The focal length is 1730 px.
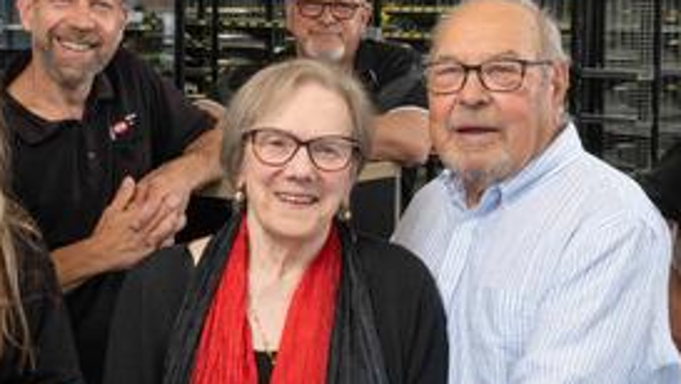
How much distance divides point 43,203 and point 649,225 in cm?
129

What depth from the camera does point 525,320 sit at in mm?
2237

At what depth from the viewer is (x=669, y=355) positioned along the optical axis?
2288 mm

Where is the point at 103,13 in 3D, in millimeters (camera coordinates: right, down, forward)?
(-431, -324, 3165)

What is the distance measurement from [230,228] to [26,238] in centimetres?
39

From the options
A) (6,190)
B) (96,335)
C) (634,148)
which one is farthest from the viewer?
(634,148)

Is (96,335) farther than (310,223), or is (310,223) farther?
(96,335)

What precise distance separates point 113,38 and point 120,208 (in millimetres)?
331

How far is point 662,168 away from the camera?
382 cm

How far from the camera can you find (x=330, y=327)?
220cm

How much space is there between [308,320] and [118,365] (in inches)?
10.2

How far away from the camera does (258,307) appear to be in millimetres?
2245

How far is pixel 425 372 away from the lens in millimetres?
2222

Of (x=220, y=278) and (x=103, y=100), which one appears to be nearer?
(x=220, y=278)

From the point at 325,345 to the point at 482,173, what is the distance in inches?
12.8

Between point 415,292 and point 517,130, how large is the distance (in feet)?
0.84

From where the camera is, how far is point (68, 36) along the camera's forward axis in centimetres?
313

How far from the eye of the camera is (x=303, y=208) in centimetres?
217

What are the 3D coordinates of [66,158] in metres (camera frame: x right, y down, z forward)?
(-0.50, -0.06, 3.15)

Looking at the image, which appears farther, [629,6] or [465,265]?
[629,6]

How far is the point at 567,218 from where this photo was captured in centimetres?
224

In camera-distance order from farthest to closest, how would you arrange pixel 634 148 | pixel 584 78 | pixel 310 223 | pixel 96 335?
pixel 634 148 → pixel 584 78 → pixel 96 335 → pixel 310 223

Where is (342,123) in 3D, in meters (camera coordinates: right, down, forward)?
(0.00, -0.09, 2.19)
